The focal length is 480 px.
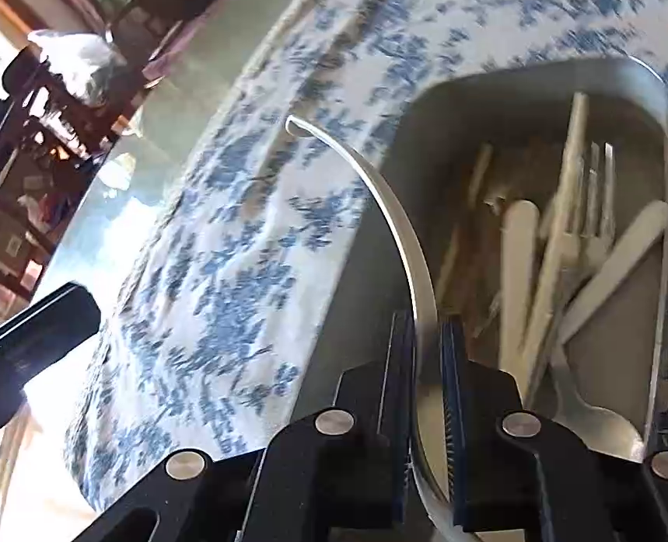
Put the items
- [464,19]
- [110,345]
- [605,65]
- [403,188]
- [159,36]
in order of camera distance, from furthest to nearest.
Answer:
[159,36], [110,345], [464,19], [403,188], [605,65]

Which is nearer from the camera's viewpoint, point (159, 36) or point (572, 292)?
point (572, 292)

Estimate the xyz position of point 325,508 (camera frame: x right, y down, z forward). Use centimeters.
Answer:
(-0.3, 3.8, 6.9)

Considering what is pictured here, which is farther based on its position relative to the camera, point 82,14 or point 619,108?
point 82,14

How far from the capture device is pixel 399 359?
10.2 cm

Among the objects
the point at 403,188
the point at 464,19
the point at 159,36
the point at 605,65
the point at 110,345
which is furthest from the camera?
the point at 159,36

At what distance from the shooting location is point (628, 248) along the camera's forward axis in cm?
16.4

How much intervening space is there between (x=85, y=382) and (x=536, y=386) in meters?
0.41

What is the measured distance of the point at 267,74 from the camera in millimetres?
481

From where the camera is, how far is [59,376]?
473mm

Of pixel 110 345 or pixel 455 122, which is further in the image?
pixel 110 345

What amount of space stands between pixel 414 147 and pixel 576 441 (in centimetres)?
17.3

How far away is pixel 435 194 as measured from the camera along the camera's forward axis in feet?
0.76

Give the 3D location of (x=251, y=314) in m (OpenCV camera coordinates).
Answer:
(-0.053, 0.028, 0.305)

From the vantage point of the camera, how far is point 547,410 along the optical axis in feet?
0.53

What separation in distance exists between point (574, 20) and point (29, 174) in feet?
5.31

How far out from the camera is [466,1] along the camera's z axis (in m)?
0.33

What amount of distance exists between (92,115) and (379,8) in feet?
4.32

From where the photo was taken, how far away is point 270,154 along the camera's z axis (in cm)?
38.2

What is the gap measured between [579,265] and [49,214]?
1.45m

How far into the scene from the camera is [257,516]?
6.3 cm

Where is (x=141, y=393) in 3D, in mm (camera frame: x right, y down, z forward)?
(-152, 97, 346)

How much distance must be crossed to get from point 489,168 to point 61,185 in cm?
121.9
